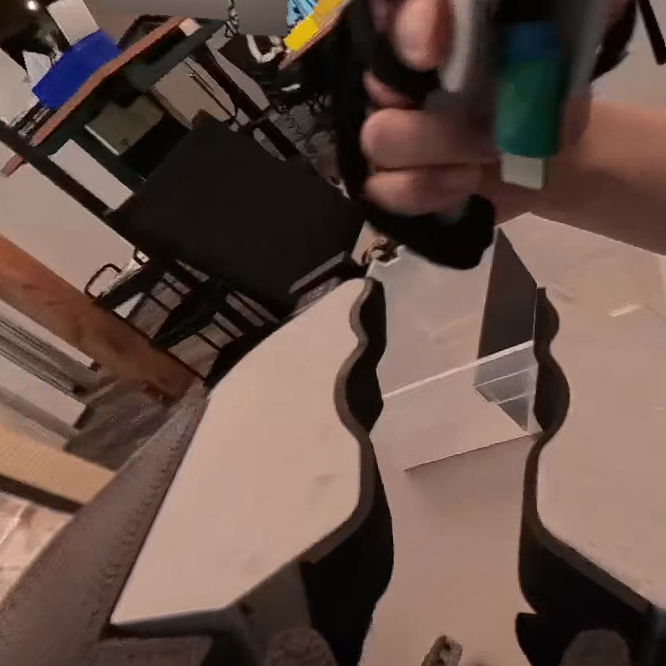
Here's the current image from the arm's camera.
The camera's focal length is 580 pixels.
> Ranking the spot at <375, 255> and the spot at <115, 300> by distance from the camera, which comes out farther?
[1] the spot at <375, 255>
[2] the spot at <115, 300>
2
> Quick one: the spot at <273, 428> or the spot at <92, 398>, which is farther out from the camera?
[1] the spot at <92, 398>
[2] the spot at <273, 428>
1
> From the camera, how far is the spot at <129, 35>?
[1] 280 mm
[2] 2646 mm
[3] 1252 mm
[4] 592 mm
2
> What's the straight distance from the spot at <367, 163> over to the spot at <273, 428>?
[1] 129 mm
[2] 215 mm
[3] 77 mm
1
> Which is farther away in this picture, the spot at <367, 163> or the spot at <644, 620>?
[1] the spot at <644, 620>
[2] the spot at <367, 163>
2
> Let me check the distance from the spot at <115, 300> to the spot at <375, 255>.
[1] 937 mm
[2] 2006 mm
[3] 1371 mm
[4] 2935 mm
2
